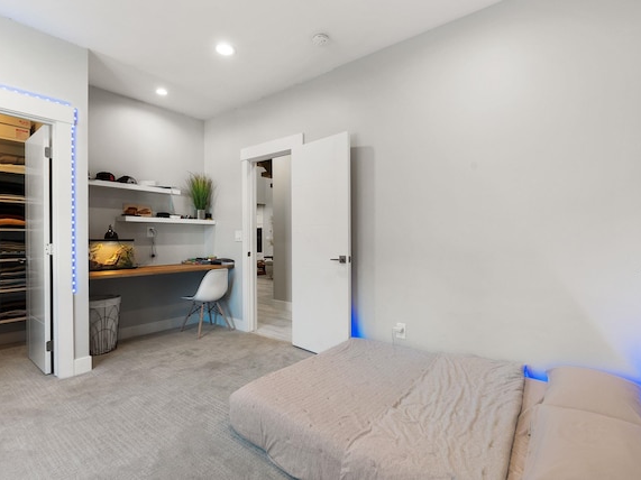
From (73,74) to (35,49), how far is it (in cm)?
27

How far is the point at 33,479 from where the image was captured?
1533 mm

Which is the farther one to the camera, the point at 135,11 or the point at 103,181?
the point at 103,181

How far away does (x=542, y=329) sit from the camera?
214 cm

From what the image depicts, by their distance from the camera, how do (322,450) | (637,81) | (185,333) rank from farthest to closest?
(185,333)
(637,81)
(322,450)

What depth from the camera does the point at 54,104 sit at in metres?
2.63

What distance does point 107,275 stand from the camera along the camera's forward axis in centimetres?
308

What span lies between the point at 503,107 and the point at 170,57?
2.87m

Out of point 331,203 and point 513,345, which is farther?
point 331,203

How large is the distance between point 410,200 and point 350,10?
1486mm

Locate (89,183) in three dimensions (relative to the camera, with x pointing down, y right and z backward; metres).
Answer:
(-0.57, -2.34, -3.25)

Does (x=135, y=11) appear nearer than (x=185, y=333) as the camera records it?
Yes

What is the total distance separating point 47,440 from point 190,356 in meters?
1.35

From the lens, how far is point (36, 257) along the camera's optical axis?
286 cm

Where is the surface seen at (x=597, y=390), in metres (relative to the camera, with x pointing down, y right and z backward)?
(0.72, 1.32, -1.53)

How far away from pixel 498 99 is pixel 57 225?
11.7ft

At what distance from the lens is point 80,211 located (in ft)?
9.13

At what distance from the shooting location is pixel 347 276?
2.89 meters

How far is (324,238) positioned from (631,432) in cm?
229

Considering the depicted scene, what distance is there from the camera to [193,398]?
2.31 m

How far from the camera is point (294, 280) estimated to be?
3373mm

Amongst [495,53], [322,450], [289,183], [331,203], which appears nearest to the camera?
[322,450]

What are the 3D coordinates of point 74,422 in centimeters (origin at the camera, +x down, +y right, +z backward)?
(114, -154, -201)
